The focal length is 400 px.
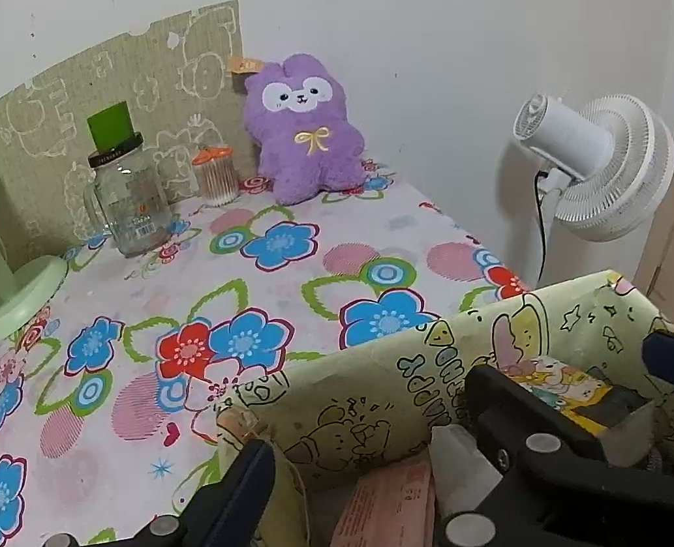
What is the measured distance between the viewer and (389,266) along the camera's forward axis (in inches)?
14.09

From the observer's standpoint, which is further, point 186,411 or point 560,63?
point 560,63

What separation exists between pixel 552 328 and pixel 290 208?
0.372 metres

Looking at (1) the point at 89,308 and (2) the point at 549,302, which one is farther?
(1) the point at 89,308

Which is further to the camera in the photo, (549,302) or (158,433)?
(158,433)

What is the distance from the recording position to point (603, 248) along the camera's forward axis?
0.987 m

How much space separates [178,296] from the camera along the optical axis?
37.4cm

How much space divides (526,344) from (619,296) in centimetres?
5.6

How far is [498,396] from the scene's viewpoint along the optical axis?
0.093 meters

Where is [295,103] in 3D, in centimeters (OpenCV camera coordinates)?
(-5.7, -21.6, 47.6)

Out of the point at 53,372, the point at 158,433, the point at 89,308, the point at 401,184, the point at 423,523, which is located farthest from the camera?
the point at 401,184

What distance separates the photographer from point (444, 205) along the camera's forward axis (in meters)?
0.753

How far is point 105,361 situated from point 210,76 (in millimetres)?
408

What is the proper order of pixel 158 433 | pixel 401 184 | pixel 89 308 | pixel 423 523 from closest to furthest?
pixel 423 523 < pixel 158 433 < pixel 89 308 < pixel 401 184

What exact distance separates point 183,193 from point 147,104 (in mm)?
153

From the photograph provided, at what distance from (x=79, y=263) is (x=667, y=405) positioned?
64.8cm

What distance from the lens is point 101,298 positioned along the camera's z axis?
40.6cm

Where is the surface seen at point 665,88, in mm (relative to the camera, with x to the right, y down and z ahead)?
(821, -547, 714)

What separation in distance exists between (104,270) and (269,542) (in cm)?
46.2

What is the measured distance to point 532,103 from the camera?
1.839 ft

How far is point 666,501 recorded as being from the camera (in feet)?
0.133

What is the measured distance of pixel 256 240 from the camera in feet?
1.424

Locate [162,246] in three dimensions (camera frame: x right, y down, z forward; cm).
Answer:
(-21.8, -4.0, 47.0)
